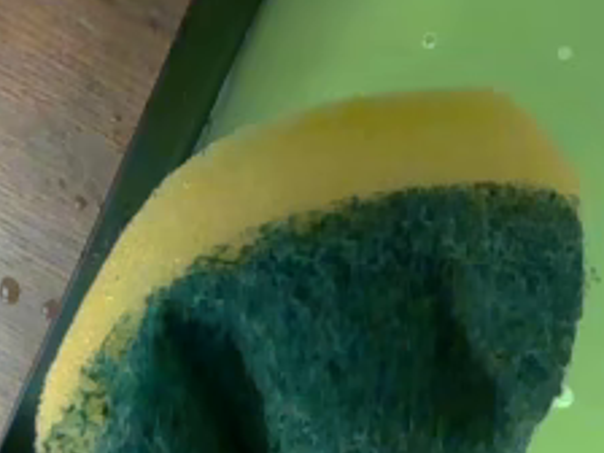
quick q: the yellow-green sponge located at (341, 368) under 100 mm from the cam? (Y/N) Y
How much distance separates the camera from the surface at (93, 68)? 243 mm
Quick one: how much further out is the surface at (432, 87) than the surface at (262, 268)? 146 mm
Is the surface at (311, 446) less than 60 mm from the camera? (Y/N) N
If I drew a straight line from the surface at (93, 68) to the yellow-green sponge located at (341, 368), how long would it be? 185 mm
